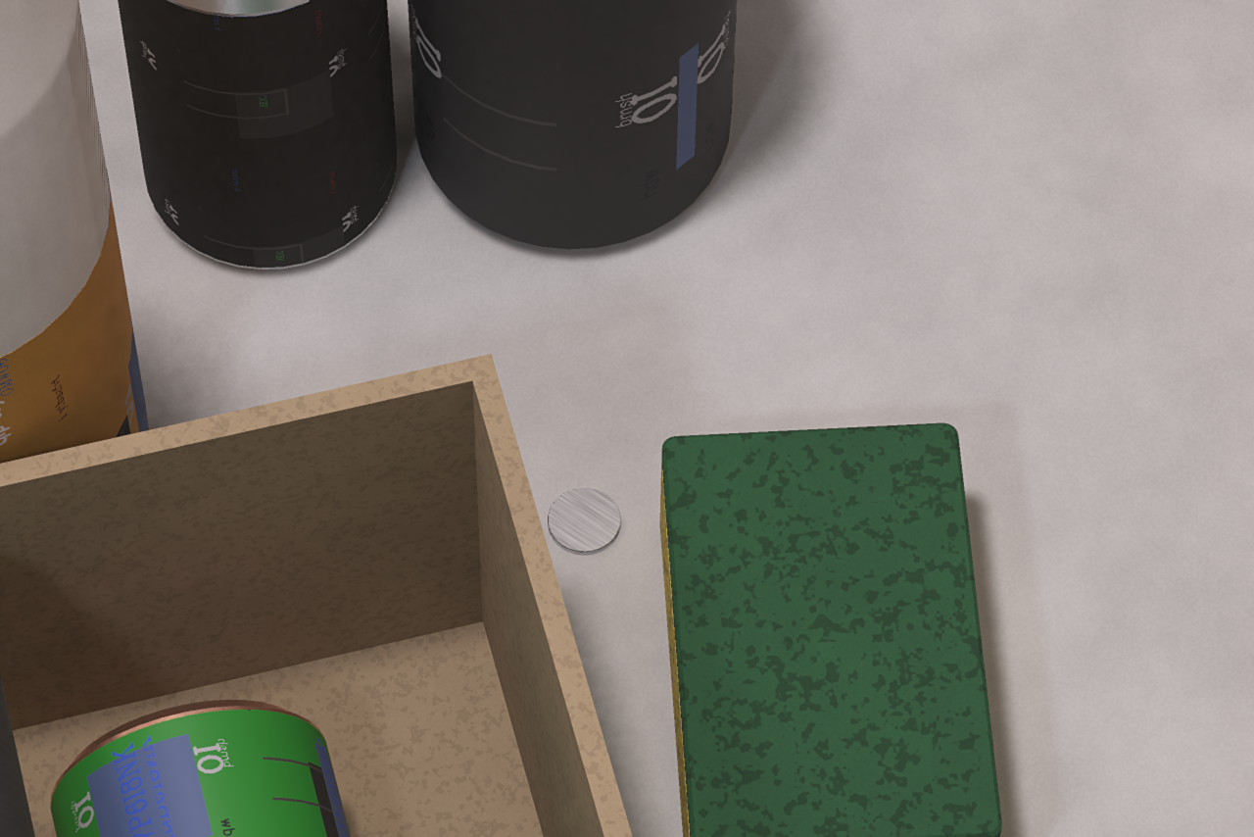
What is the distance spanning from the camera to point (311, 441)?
1.04m

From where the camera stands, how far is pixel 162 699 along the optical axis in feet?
3.70

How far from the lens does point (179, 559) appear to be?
1.07 metres

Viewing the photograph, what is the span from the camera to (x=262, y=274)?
1.19 meters

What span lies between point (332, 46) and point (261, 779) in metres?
0.18

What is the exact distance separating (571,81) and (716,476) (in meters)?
0.10

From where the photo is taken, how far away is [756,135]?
121.6cm

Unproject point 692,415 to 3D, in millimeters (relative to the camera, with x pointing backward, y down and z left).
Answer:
(-1173, -1, -17)

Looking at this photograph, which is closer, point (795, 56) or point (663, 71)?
point (663, 71)

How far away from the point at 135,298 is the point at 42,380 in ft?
0.57

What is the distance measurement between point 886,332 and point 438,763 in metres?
0.17

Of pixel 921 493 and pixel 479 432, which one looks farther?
pixel 921 493

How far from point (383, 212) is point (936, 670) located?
0.688ft

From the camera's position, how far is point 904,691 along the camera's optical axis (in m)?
1.09

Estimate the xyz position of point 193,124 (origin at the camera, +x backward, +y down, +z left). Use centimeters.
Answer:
(-113.7, -7.2, 10.7)

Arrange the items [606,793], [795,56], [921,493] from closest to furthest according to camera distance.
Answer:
[606,793] < [921,493] < [795,56]

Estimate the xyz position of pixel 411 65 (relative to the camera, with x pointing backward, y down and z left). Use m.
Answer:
(-1.179, -0.090, 0.055)

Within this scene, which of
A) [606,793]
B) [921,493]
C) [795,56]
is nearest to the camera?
[606,793]

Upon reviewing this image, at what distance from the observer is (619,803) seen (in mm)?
986

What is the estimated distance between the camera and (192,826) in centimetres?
103.8

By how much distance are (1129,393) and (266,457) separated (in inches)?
9.81

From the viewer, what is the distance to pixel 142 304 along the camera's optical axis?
3.899ft
